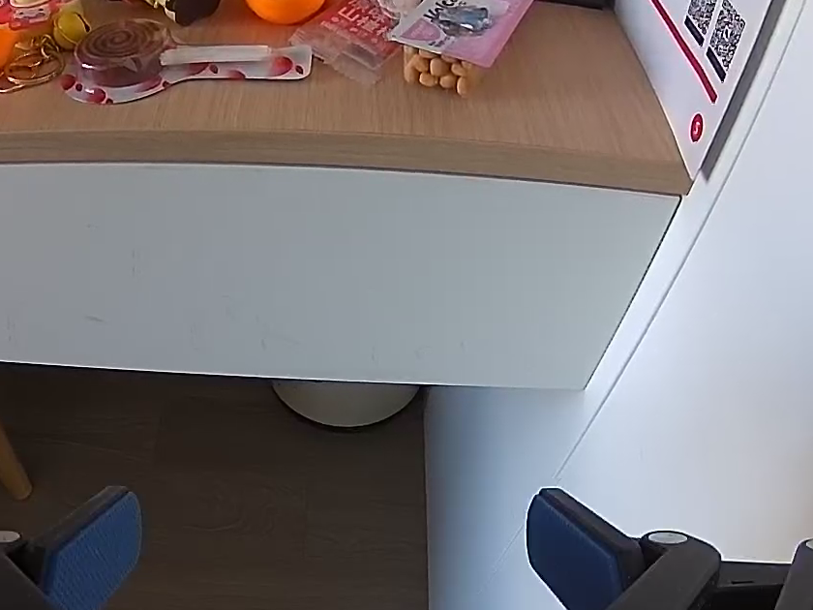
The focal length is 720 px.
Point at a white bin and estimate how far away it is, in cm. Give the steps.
Location: (346, 403)
Opposite edges: (283, 404), (405, 408)
Span in pixels = √((405 − 283)² + (408 − 404)²) = 122 px
True span ≈ 19.2 cm
Distance = focal length × true span ÷ span in pixels = 720 × 19.2 ÷ 122 = 113.3 cm
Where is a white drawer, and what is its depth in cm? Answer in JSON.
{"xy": [217, 274], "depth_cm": 34.8}
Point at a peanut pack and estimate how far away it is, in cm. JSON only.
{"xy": [464, 25], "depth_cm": 28.9}
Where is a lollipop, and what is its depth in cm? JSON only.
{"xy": [149, 59], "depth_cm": 29.2}
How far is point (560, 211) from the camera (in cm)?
30.7
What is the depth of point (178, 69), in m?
0.302
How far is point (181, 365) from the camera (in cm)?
41.2
